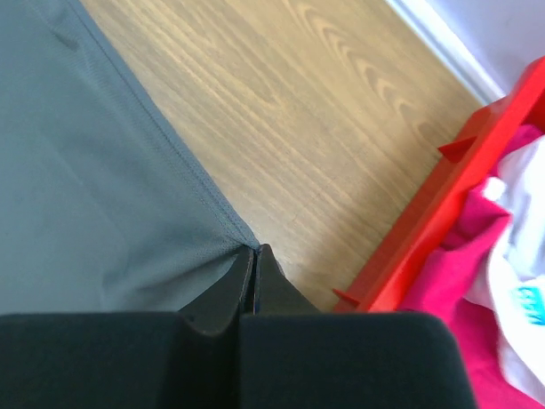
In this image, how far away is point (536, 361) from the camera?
0.549 feet

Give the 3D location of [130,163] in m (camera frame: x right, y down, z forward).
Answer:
(-0.096, -0.028, 0.234)

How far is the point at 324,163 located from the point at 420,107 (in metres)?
0.10

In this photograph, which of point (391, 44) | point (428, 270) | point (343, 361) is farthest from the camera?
point (391, 44)

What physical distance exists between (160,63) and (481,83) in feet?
0.90

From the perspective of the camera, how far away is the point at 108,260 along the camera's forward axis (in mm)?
230

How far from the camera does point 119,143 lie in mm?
234

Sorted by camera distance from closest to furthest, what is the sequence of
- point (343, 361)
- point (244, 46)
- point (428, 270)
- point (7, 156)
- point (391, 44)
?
point (343, 361) → point (428, 270) → point (7, 156) → point (244, 46) → point (391, 44)

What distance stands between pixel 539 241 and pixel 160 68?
0.26m

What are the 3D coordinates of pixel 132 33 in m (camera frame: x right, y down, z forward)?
(-0.100, -0.122, 0.247)

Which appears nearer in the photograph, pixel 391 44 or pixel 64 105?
pixel 64 105

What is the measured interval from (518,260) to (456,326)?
0.05 meters

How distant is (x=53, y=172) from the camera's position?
0.748 feet

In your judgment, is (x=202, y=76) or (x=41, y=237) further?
(x=202, y=76)

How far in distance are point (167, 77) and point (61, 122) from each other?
0.253ft

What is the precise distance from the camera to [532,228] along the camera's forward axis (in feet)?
0.61

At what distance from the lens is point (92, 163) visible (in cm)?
23.2

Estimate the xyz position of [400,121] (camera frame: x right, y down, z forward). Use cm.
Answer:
(10.7, -6.9, 29.1)

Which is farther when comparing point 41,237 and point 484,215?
point 41,237

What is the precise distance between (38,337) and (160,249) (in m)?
0.20

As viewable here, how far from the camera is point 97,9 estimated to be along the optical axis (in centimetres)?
24.3

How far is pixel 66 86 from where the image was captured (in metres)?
0.23

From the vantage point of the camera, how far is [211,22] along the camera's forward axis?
26.0 centimetres
